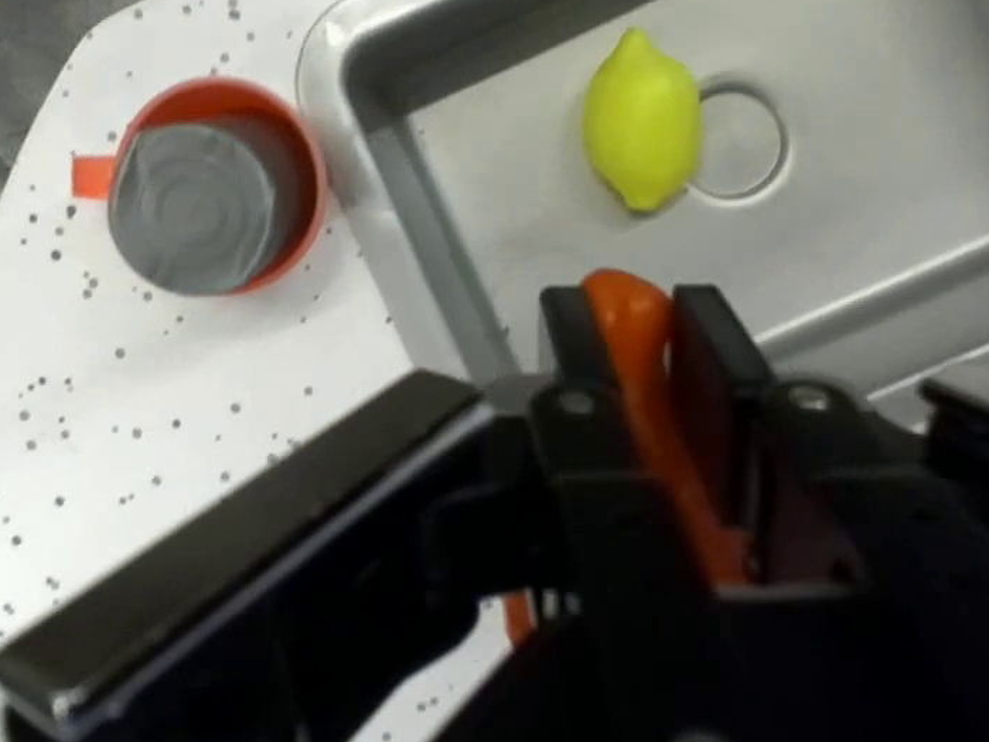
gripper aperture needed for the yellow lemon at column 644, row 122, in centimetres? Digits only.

4.6

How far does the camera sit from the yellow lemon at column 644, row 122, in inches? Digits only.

13.2

